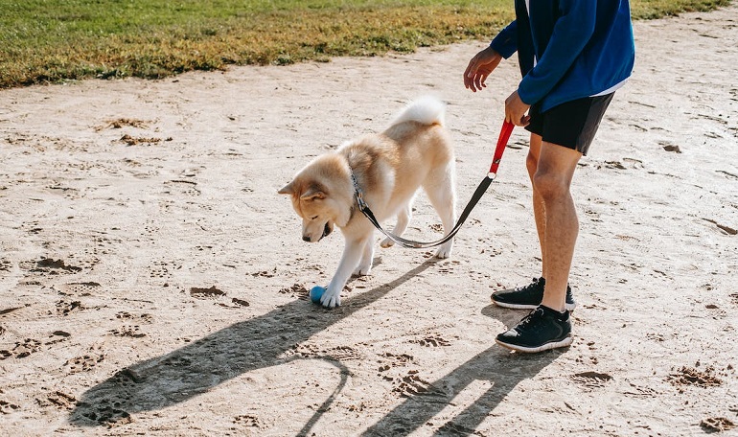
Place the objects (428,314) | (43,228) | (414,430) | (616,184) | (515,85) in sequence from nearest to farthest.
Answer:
(414,430), (428,314), (43,228), (616,184), (515,85)

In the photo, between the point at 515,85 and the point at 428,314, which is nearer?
the point at 428,314

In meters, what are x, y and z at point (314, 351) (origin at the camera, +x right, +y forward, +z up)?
(-0.26, 3.86, -0.64)

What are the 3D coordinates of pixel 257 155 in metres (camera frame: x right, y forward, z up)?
(-0.92, 6.61, 0.52)

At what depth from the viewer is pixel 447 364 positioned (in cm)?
375

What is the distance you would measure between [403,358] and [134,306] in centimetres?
146

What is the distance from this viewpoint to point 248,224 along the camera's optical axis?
5.32 metres

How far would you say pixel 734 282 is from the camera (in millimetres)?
4707

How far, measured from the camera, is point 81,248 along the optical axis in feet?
16.0

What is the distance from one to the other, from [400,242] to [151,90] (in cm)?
499

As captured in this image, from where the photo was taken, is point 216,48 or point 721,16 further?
point 721,16

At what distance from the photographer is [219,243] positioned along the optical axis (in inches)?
198

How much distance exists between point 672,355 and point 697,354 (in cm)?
12

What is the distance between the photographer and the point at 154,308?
4211 mm

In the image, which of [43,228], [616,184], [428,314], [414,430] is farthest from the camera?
[616,184]

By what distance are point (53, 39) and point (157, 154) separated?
444cm

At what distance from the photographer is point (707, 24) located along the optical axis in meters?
13.5

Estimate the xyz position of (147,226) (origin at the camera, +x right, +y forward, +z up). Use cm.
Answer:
(-144, 523, -5)

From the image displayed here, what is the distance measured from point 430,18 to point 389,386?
9576mm

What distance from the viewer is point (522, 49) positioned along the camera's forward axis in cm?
387

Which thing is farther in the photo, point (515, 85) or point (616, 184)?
point (515, 85)

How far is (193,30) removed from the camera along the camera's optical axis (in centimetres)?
1070

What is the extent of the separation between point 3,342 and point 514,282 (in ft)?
8.95
